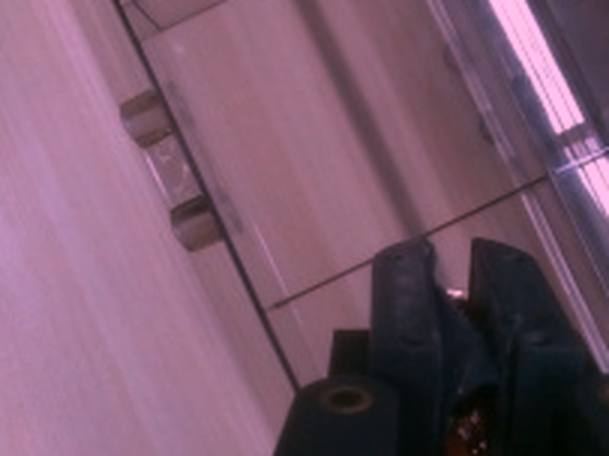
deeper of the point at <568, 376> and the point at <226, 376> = the point at <226, 376>
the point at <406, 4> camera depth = 8.8 in
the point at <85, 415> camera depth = 8.7 in
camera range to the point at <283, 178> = 8.8 in
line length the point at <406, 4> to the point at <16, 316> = 6.6 in
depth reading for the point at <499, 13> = 8.7 in
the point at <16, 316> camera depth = 8.9 in
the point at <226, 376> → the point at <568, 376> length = 6.3 in
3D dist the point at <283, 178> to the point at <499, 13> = 3.7 in
